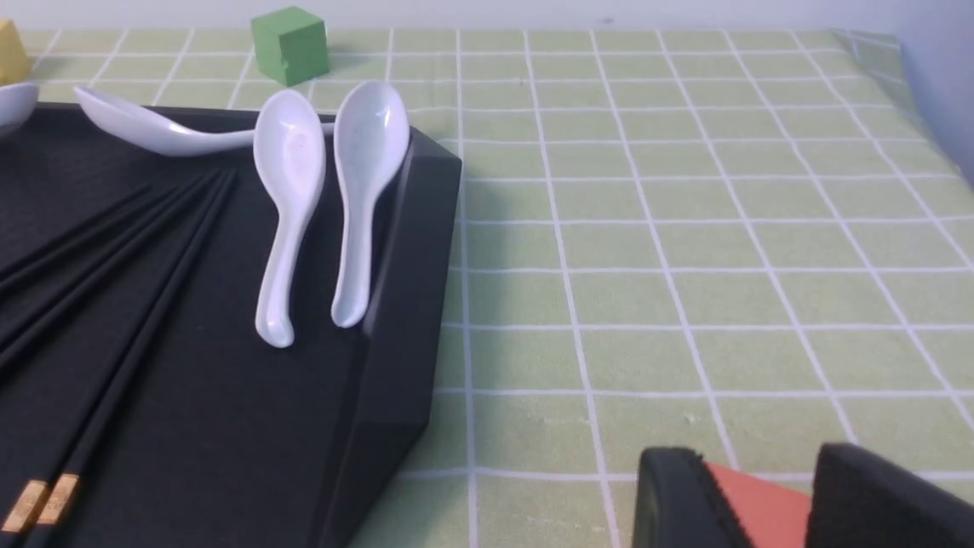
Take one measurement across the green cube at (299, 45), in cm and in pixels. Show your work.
Actual size ≈ 5.0 cm
Edges: (255, 53), (326, 41)
Apparent size = √((326 - 255)² + (53 - 41)²) = 72 px
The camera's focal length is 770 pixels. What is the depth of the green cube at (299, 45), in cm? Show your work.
Depth = focal length × actual size / apparent size = 770 × 5.0 / 72 = 53.5 cm
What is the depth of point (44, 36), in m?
0.604
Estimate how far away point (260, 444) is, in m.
0.300
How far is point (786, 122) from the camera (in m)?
0.475
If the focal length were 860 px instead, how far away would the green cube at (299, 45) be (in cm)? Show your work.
Depth = focal length × actual size / apparent size = 860 × 5.0 / 72 = 59.7 cm
